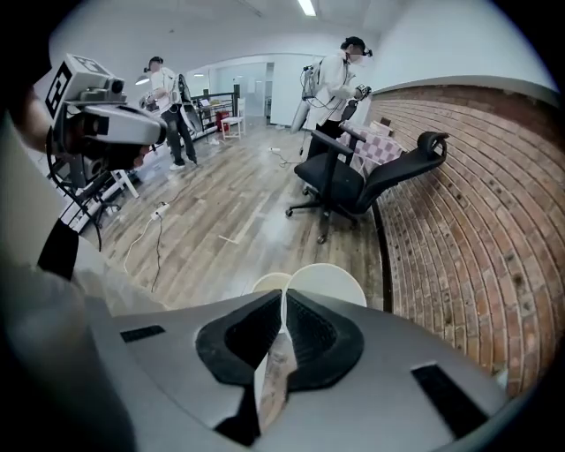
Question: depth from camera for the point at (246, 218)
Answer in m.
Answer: around 1.176m

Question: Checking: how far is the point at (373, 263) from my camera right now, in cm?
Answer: around 97.2cm

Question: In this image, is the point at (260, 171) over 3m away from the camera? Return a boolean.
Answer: false

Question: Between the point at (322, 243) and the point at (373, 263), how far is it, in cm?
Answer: around 48.0cm

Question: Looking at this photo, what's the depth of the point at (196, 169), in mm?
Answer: around 1678mm

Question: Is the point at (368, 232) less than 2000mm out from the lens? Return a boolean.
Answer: true

